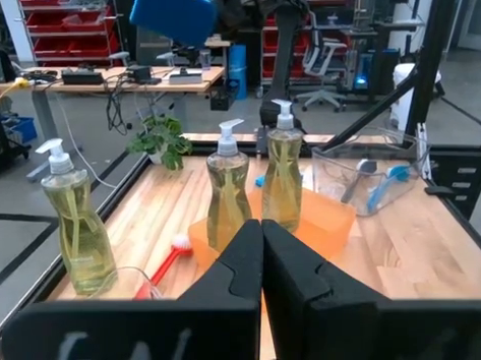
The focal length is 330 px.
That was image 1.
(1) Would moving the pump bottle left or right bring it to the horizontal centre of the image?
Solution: right
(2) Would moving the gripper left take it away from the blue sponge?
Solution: nope
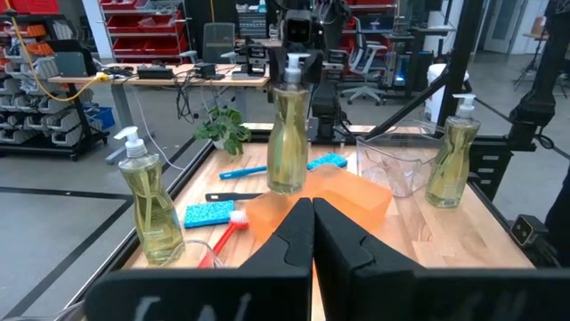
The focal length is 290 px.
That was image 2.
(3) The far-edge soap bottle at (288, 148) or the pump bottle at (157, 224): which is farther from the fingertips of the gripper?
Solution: pump bottle
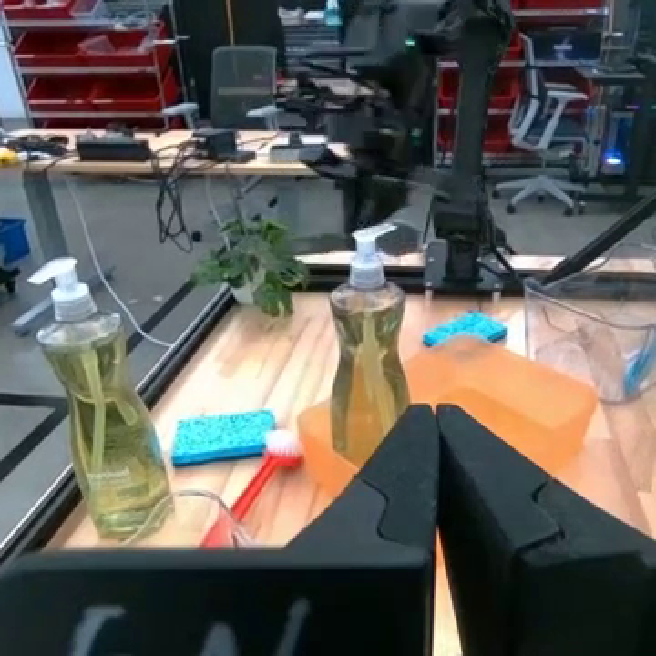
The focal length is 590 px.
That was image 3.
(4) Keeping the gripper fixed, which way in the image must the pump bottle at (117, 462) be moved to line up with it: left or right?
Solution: right
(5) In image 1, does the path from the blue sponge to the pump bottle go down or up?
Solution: down
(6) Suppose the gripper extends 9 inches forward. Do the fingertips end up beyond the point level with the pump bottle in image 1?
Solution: nope
